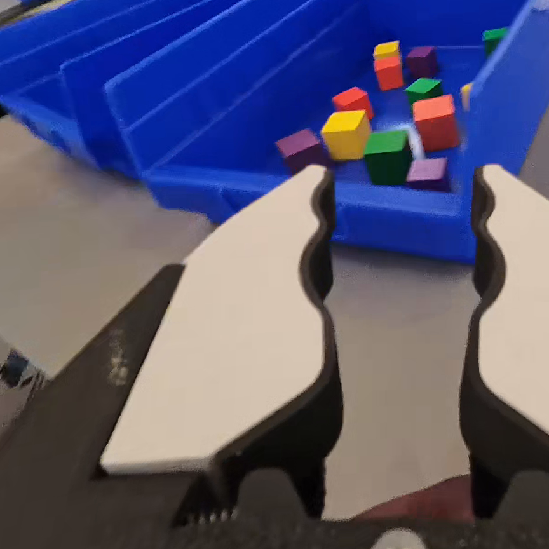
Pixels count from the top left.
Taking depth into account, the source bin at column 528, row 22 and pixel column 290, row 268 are 21.7 centimeters apart.
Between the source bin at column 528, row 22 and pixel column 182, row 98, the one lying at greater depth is pixel column 182, row 98.
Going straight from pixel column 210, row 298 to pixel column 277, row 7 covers 35.1 centimeters.
